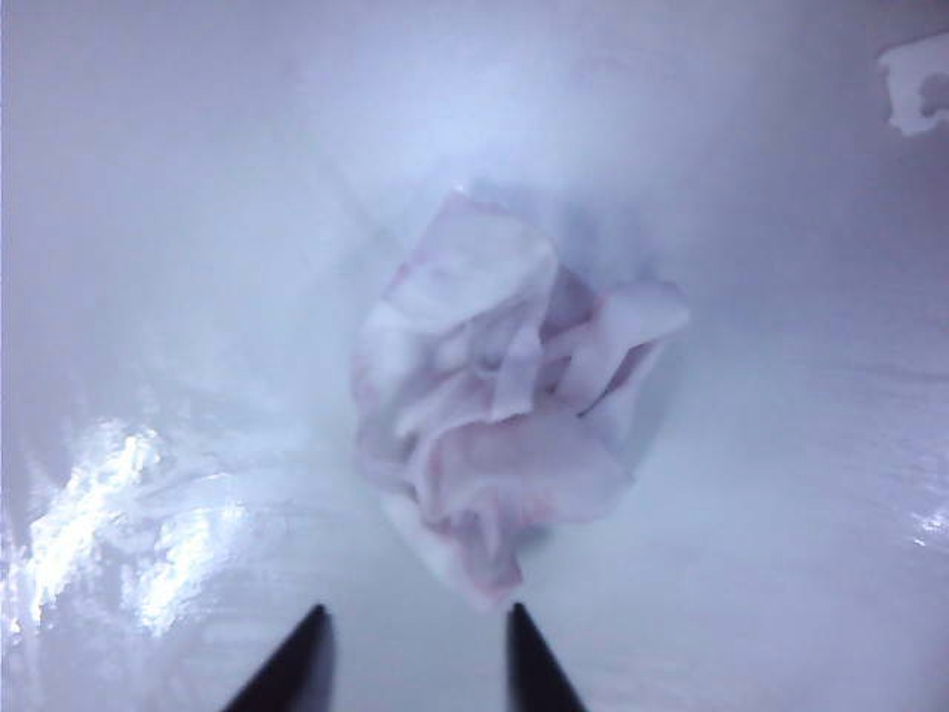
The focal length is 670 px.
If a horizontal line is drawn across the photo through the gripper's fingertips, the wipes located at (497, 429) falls above it.
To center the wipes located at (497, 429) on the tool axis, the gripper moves 0.011 m to the right and 0.033 m down.
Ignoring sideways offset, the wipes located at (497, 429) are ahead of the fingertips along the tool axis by 0.085 m.
